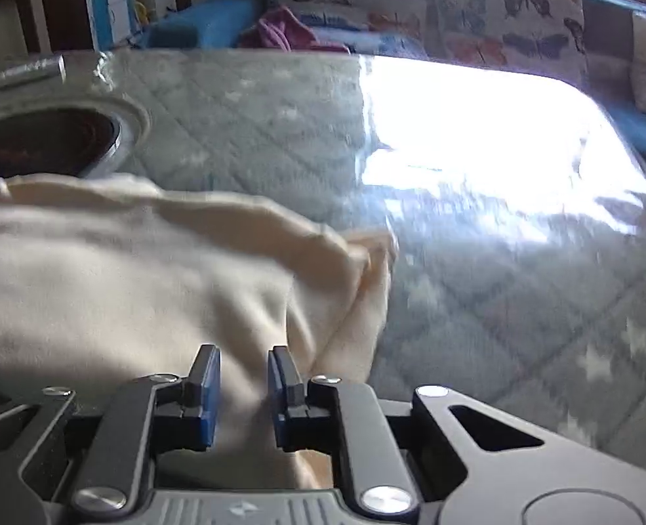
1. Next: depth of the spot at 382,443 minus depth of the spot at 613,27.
-1.494 metres
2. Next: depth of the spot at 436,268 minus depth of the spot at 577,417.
0.079 metres
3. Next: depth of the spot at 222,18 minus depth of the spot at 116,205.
1.153 metres
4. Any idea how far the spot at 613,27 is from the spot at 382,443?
2.148 metres
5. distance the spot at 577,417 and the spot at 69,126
0.489 metres
